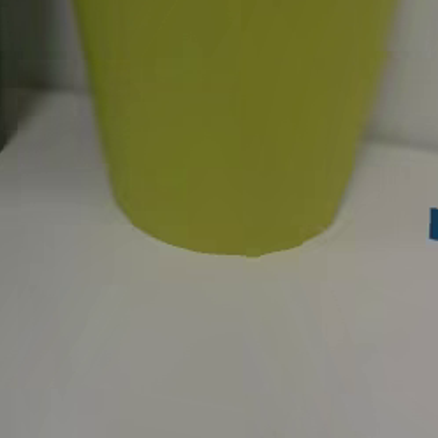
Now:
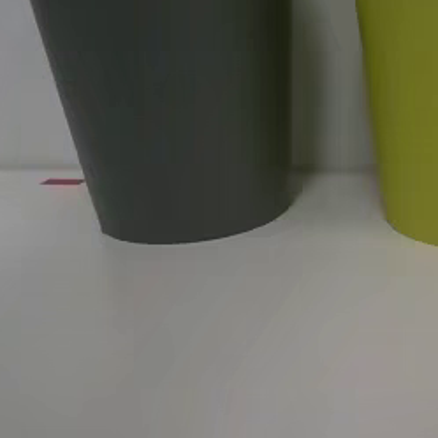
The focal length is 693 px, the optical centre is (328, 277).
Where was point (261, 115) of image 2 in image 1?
out of view
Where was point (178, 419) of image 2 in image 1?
out of view
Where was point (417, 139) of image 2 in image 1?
[132, 129]
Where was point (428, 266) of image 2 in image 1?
[138, 275]
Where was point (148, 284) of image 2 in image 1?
out of view
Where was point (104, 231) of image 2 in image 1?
out of view
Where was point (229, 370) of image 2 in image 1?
out of view
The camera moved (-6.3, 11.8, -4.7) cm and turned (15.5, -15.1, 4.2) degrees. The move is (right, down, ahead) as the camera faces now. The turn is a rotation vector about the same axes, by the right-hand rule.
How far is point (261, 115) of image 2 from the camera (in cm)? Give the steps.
Match in image 1: out of view, so can't triangulate
Depth ≈ 49.6 cm
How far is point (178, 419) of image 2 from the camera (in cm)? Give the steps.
Match in image 1: out of view, so can't triangulate
Depth ≈ 30.8 cm
